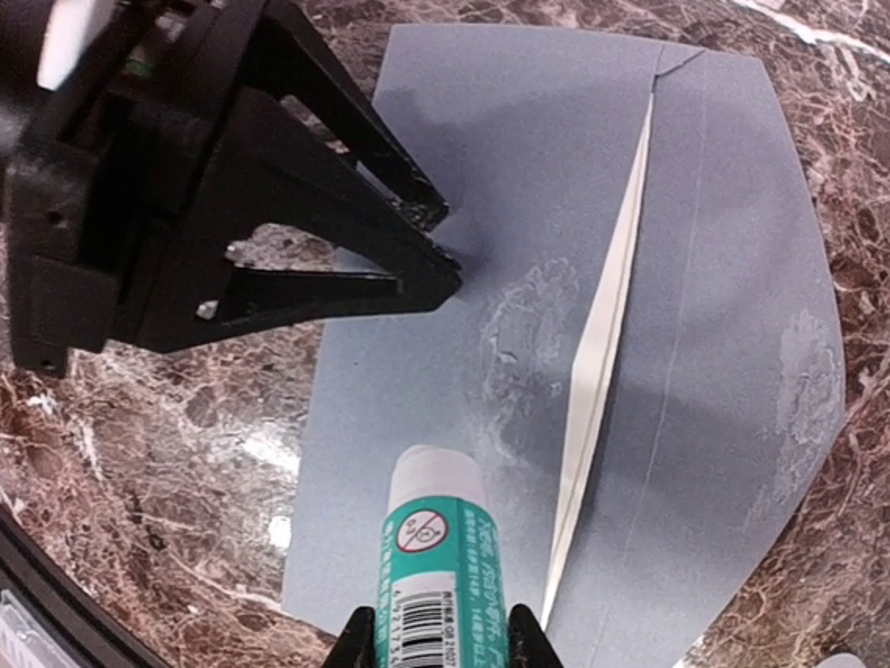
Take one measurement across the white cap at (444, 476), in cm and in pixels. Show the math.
True size ≈ 1.8 cm
Edges: (393, 479), (480, 475)
Apparent size = √((480 − 393)² + (479 − 475)²) = 87 px
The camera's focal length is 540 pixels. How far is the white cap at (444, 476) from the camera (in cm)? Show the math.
Distance = focal length × true size ÷ apparent size = 540 × 1.8 ÷ 87 = 11.2 cm
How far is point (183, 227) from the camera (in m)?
0.087
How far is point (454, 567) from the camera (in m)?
0.081
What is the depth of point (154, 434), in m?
0.199
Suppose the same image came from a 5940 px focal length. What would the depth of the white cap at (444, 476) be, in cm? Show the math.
Distance = focal length × true size ÷ apparent size = 5940 × 1.8 ÷ 87 = 122.9 cm
